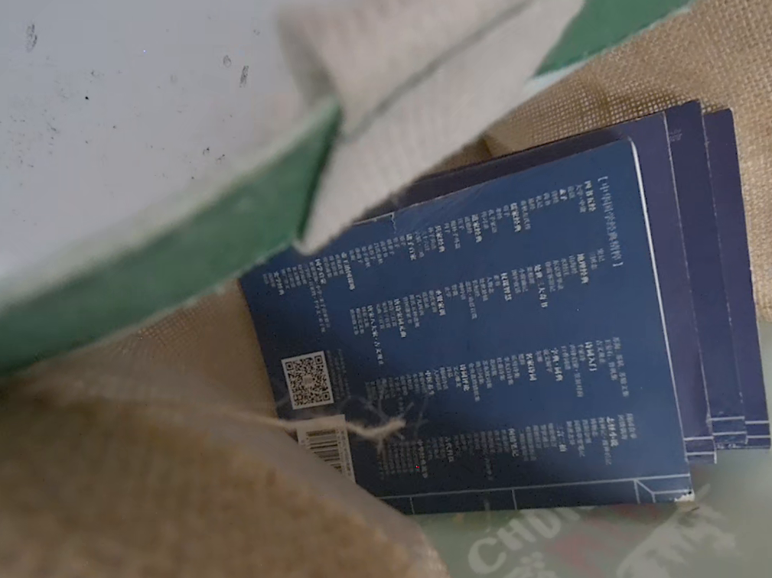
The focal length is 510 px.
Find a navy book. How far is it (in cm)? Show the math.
Location: (473, 319)
Opposite edges: (272, 383), (663, 317)
Size in the image = √((663 − 272)² + (383 − 317)²) = 397 px
Actual size ≈ 17.8 cm
Distance = focal length × actual size / size in the image = 510 × 17.8 / 397 = 22.9 cm
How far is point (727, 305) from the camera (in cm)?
20.6
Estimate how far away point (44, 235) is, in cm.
25.1
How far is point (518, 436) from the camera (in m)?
0.215
